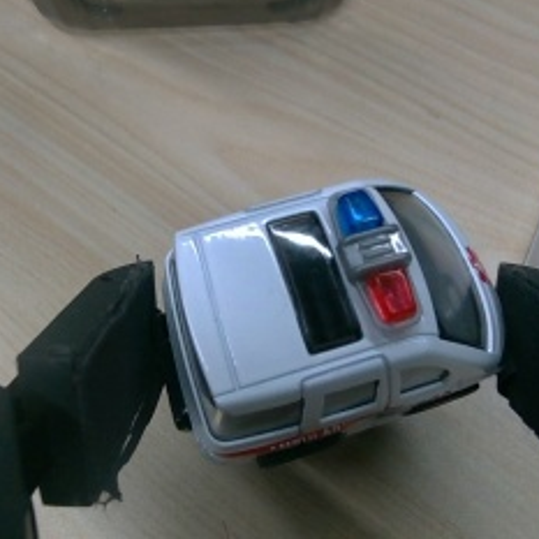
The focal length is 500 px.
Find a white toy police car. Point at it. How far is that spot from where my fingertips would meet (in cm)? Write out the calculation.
Where the fingertips would meet: pixel (321, 290), depth ≈ 11.2 cm
White toy police car: pixel (329, 320), depth ≈ 7.3 cm
Forward = object depth − fingertip depth = 7.3 − 11.2 = -3.9 cm
Right of the fingertips ≈ -0.2 cm
Down from the fingertips ≈ 0.2 cm
Straight-line distance = √(forward² + right² + down²) = √((-3.9)² + (-0.2)² + 0.2²) = 3.9 cm
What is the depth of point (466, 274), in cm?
8.3
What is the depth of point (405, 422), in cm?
12.9
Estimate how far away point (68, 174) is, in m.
0.161
